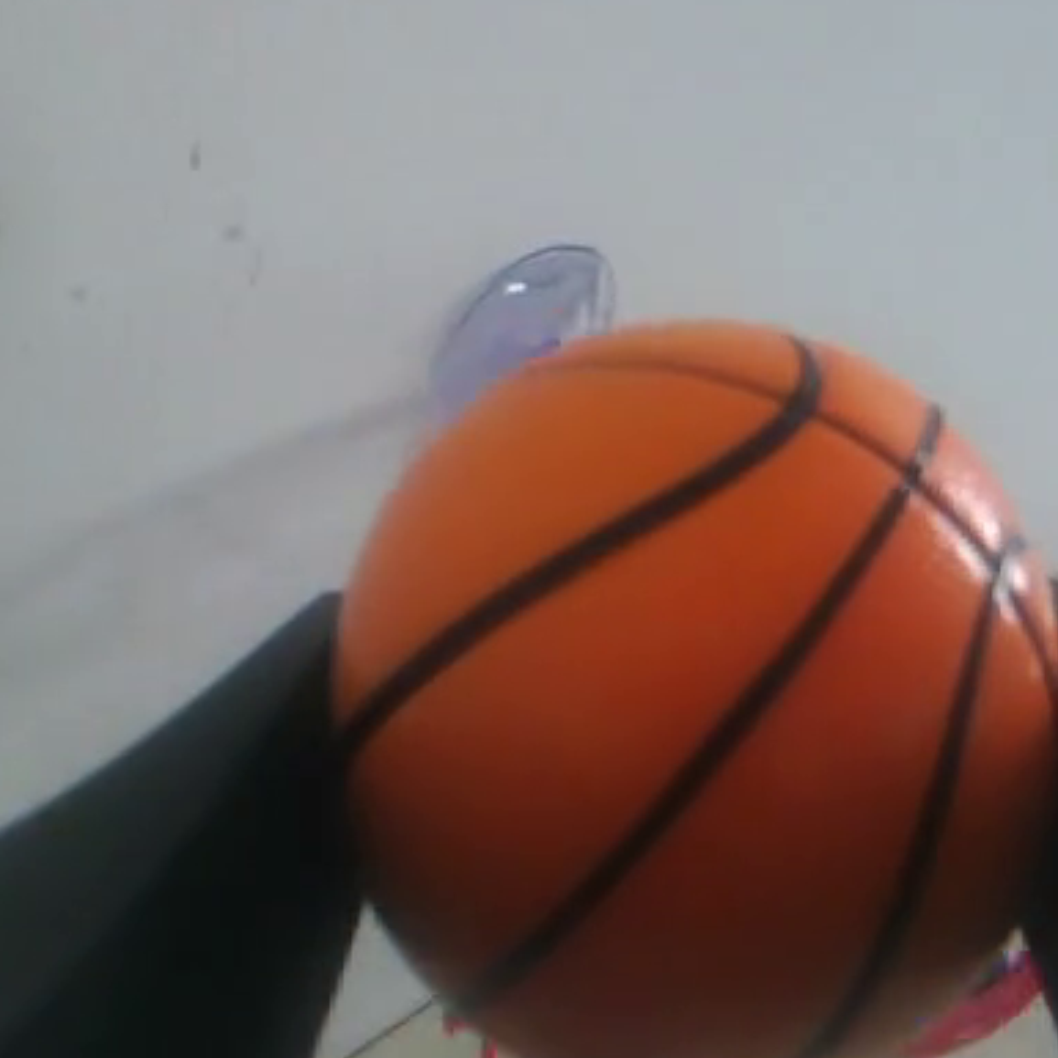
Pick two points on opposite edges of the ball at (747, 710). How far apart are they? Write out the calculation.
True span ~ 5.2 cm
Opposite edges: (337, 665), (1053, 745)
Apparent span = sqrt((1053 - 337)**2 + (745 - 665)**2) = 720 px
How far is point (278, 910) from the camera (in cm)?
9.0
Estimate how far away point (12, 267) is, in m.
0.156
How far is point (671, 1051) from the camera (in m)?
0.093
